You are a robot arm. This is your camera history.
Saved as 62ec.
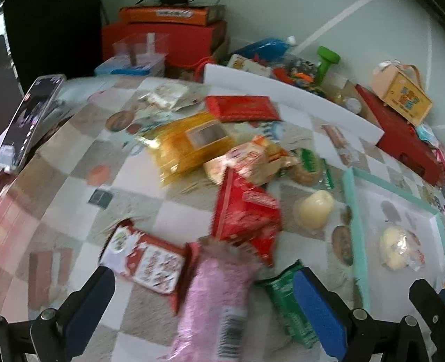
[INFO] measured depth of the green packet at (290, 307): 14.2 centimeters
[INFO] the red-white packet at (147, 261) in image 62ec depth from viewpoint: 14.4 centimeters
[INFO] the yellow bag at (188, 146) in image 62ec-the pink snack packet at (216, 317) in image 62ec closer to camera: the pink snack packet
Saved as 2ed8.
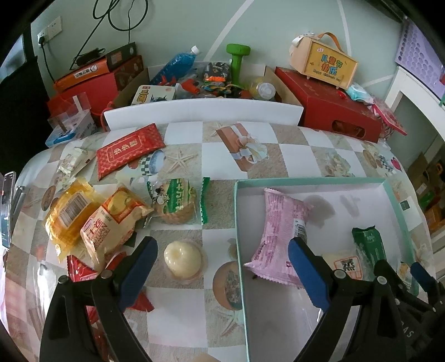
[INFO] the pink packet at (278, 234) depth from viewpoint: 14.1 centimeters
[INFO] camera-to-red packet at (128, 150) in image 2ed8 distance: 22.6 centimeters
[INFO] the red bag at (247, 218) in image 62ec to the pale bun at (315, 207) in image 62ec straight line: 9.4 centimeters
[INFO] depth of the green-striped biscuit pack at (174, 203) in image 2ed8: 17.7 centimeters
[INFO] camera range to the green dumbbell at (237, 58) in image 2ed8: 39.3 centimeters
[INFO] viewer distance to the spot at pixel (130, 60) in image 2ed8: 34.0 centimeters
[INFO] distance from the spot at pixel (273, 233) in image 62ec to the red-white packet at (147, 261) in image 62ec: 10.4 centimeters
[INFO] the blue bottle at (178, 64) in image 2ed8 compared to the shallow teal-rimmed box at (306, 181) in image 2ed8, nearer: the shallow teal-rimmed box
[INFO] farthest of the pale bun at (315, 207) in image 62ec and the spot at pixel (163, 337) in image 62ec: the pale bun at (315, 207) in image 62ec
